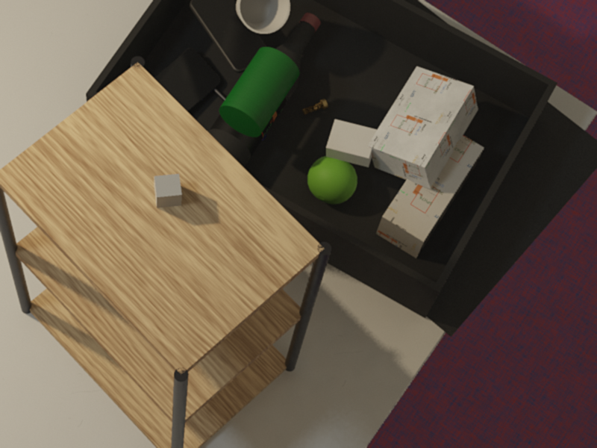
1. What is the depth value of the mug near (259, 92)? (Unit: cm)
213 cm
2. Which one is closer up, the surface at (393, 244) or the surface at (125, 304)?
the surface at (125, 304)
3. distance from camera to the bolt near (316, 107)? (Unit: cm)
232 cm
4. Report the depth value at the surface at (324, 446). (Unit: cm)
213 cm
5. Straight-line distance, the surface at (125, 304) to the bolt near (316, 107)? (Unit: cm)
74 cm
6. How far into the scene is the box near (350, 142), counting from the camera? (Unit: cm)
220 cm
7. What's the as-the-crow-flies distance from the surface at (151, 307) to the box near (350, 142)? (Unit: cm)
62 cm
